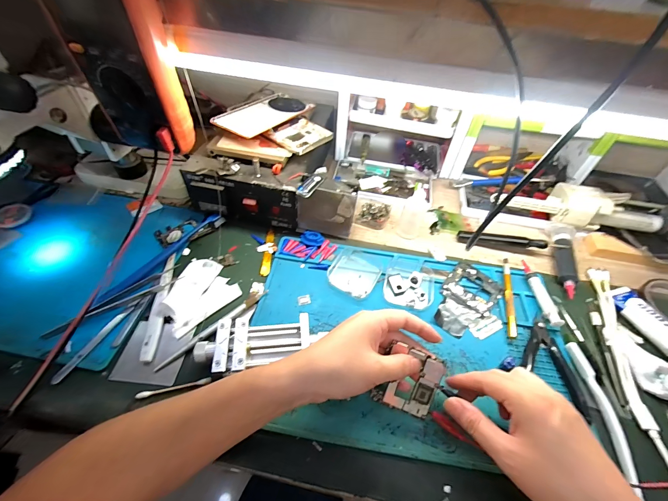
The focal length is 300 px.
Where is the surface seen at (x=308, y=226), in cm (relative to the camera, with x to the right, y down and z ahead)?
(-3.9, -3.7, 45.4)

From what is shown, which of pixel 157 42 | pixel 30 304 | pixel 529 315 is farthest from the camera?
pixel 30 304

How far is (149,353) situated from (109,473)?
13.0 centimetres

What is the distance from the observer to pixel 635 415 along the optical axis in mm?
316

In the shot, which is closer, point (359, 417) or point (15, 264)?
point (359, 417)

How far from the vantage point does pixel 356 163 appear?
583mm

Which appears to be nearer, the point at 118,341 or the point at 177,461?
the point at 177,461

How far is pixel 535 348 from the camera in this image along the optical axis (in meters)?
0.339

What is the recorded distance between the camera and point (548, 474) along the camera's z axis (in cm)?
21.2

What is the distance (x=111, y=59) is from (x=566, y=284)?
57.0 centimetres

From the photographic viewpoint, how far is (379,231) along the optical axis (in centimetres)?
48.1

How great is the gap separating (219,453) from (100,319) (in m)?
0.215

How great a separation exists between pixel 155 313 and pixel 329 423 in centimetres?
23.4

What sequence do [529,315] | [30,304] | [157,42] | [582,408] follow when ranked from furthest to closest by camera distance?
[30,304], [529,315], [582,408], [157,42]

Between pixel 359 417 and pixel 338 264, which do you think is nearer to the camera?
pixel 359 417

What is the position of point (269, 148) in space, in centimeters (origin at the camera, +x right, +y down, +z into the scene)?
(-8.9, -14.3, 42.1)

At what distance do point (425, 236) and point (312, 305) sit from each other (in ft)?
0.710

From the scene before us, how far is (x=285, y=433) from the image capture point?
291mm

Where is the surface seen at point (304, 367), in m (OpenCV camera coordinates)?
(-0.024, 0.095, 0.244)

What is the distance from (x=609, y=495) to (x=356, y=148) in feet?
1.953

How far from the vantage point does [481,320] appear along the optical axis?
379mm

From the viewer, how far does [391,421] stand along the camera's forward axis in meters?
0.302

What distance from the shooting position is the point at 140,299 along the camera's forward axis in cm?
36.9
